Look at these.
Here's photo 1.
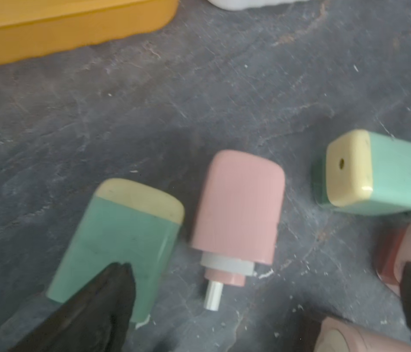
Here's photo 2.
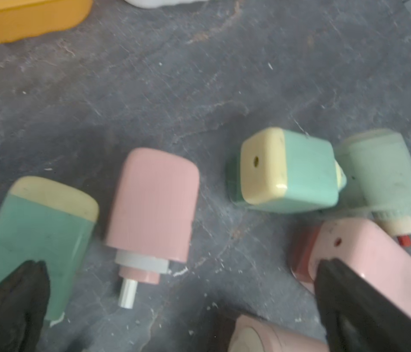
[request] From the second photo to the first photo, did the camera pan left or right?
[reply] left
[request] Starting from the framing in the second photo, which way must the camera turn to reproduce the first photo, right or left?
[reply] left
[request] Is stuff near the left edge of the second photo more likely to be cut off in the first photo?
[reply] no
